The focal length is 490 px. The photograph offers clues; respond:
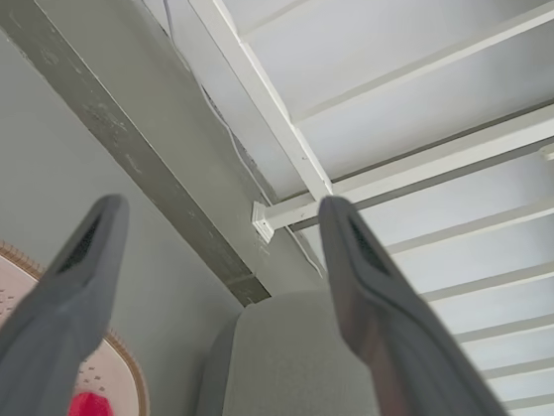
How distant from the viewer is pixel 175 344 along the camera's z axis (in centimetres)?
79.5

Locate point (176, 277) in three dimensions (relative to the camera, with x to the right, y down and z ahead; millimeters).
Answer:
(-179, 124, 856)

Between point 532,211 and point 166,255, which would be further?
point 532,211

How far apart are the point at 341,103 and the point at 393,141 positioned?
0.369 m

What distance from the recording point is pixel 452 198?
49.61 inches

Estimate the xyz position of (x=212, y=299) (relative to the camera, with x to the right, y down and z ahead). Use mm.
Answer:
(-126, 176, 941)

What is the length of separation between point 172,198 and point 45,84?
0.947 ft

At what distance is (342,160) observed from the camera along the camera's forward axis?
4.085 feet

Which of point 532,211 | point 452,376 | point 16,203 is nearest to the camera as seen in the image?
point 452,376

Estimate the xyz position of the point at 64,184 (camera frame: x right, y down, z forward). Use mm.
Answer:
(-310, -35, 672)

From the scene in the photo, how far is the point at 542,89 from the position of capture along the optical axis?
1109mm

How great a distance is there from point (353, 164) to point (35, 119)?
0.800 meters

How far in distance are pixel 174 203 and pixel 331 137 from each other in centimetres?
49.8

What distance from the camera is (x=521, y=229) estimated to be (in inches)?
46.68

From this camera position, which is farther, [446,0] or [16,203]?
[446,0]

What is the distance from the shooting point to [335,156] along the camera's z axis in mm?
1240

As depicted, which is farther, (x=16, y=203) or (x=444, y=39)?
(x=444, y=39)

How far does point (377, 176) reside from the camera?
100.0 cm

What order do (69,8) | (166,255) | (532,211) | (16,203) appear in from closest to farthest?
(16,203)
(69,8)
(166,255)
(532,211)

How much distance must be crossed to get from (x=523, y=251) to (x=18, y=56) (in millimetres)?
1164

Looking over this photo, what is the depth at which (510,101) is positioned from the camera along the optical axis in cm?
113.2

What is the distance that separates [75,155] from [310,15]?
58.8 cm

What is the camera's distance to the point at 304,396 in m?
0.636
